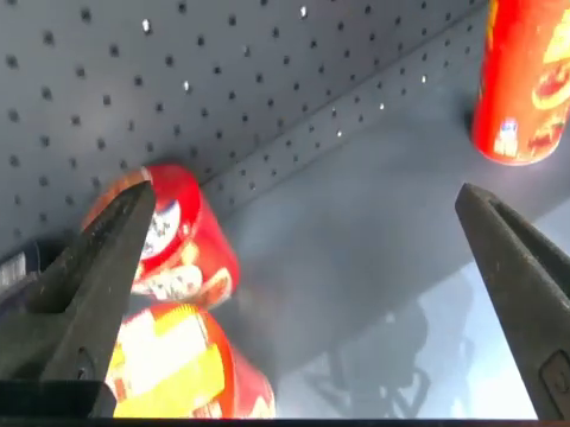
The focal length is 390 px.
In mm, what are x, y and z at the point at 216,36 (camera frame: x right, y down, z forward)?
(-46, -119, 261)

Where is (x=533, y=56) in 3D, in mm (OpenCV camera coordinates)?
(151, -96, 240)

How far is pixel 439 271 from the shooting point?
29.8 centimetres

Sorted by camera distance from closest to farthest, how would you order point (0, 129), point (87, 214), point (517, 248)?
point (517, 248) < point (0, 129) < point (87, 214)

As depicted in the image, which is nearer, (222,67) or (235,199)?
(222,67)

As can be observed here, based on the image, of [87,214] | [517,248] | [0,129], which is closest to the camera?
[517,248]

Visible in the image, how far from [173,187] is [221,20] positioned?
11.7cm

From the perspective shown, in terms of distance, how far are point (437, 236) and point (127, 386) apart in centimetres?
24.4

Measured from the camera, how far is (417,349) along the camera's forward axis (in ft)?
0.897

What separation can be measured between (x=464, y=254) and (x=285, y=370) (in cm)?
16.2

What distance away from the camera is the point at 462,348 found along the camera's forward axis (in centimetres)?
26.6

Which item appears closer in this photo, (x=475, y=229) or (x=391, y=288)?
(x=475, y=229)

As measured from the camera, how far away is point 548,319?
80 millimetres

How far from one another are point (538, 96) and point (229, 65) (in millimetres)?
211

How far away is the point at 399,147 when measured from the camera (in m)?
0.368

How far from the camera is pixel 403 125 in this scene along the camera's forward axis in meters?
0.381

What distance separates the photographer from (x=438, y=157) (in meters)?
0.351

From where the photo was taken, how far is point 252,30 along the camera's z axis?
0.270 m

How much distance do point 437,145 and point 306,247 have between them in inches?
5.97

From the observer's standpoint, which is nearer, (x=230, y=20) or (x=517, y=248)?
(x=517, y=248)

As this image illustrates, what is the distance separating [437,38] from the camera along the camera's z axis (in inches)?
14.02

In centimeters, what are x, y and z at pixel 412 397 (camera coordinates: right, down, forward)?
(8.5, 12.3, 25.9)

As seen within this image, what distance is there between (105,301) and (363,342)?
0.234 meters
